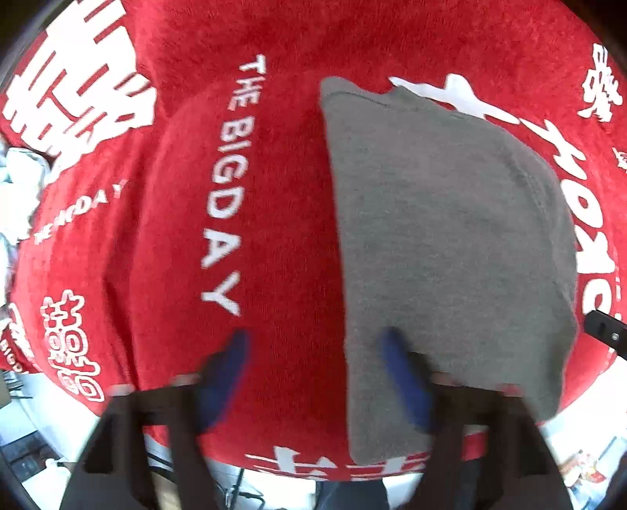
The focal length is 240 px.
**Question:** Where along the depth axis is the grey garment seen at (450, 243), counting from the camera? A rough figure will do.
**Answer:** The camera is 13 centimeters from the grey garment seen at (450, 243).

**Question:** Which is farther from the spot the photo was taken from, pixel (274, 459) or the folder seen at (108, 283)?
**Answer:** The camera can't see the folder from here.

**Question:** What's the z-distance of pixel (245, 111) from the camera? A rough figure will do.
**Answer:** The camera is 22 centimeters from pixel (245, 111).

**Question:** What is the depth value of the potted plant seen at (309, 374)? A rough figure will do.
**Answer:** I don't see a potted plant.

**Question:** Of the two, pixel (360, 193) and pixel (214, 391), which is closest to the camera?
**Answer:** It's pixel (214, 391).

